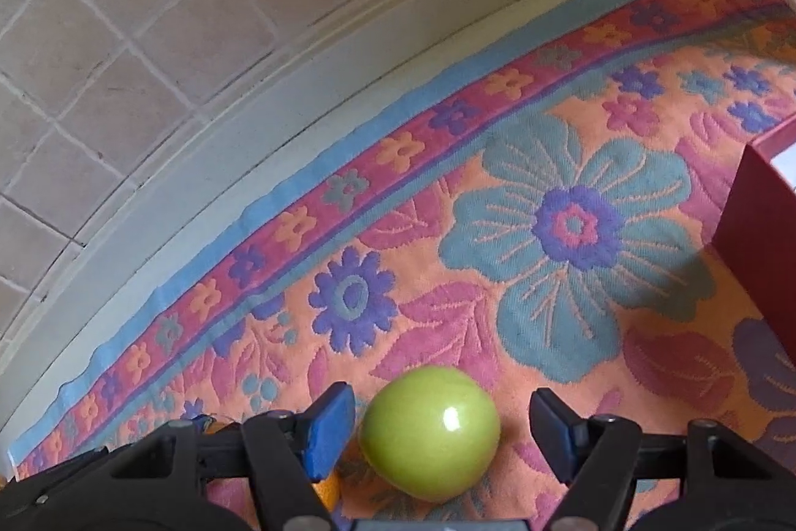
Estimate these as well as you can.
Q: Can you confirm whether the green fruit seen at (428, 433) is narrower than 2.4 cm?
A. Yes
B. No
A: B
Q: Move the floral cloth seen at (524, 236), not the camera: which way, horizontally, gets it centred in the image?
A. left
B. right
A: A
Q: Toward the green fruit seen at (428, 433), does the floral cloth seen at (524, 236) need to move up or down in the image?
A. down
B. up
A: A
